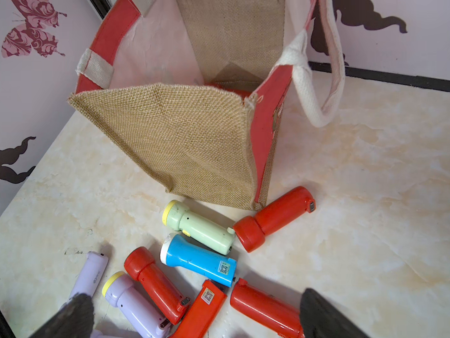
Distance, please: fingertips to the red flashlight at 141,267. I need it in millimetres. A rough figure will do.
275 mm
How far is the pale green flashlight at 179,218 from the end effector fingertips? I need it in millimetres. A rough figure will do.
257 mm
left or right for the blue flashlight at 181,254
Left
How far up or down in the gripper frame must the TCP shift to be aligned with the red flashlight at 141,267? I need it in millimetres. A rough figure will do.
179 mm down
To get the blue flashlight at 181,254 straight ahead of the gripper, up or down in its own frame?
Down
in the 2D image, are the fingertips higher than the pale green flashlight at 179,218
No
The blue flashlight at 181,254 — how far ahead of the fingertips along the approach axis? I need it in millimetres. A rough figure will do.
186 mm
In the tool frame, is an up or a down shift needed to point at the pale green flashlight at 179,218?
Down
